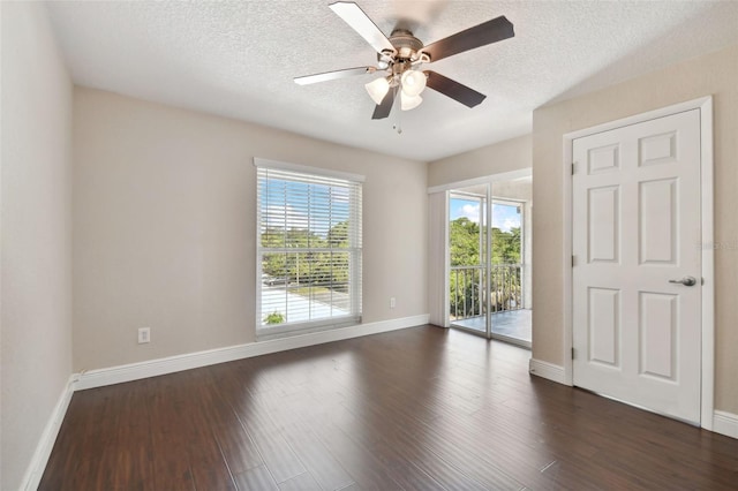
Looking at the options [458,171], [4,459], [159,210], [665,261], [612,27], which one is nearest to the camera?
[4,459]

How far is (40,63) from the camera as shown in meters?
1.78

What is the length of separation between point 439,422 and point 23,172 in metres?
2.66

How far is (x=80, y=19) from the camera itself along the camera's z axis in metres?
1.89

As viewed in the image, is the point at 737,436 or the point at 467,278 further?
the point at 467,278

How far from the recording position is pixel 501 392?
2.66 m

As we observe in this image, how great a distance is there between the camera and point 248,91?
274cm

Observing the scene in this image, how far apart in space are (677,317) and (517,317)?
2393mm

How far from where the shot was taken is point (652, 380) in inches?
93.2

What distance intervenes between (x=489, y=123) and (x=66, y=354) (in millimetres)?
4235

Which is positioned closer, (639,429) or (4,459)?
(4,459)

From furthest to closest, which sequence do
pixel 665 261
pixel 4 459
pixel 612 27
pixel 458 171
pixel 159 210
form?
pixel 458 171 → pixel 159 210 → pixel 665 261 → pixel 612 27 → pixel 4 459

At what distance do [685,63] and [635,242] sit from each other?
1.25m

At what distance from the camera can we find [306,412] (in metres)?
2.34

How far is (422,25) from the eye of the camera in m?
1.90

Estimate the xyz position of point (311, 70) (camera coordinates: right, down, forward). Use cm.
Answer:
(-42, -129, 241)

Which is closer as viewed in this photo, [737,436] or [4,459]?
[4,459]

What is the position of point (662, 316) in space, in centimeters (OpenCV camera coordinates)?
(209, 51, 233)

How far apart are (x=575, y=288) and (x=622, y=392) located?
833mm

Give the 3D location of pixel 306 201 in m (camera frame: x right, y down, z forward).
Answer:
(-0.75, -0.53, 3.87)

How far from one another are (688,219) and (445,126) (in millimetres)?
2169

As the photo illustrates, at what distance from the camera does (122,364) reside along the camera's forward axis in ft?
9.18

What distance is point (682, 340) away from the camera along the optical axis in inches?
88.0
